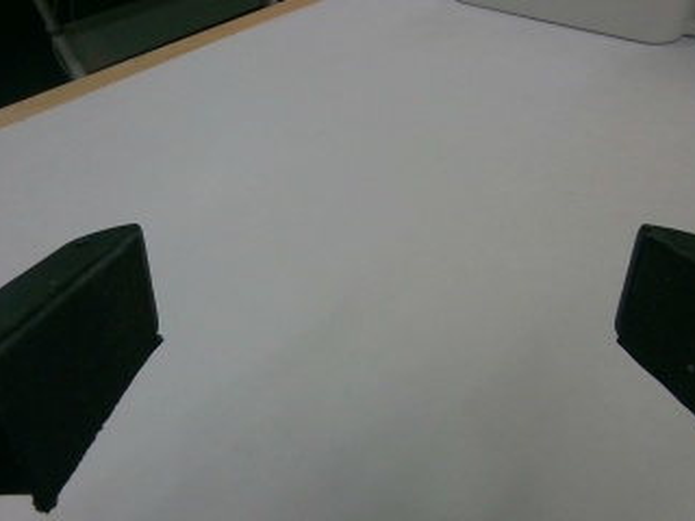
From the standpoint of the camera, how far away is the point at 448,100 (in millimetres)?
327

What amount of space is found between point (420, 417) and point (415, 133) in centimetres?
19.3

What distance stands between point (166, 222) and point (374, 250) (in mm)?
124

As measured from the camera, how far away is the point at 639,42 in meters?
0.351

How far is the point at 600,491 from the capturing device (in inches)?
5.73

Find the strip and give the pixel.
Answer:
(598, 11)

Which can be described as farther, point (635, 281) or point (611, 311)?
point (611, 311)

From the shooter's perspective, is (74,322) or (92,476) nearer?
(74,322)

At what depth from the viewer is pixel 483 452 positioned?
0.159 meters

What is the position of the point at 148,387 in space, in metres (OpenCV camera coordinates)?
(-0.082, 0.053, 0.195)

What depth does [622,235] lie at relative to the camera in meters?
0.219

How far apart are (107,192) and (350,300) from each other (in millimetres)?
186

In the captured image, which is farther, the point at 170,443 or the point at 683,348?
the point at 170,443

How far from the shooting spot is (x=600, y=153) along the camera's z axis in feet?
0.867

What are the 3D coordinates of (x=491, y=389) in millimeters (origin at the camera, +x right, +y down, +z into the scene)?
(54, 48, 174)

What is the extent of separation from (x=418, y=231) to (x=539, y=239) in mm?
58

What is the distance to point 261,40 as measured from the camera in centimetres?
44.5

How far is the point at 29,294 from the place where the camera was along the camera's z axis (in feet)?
0.217
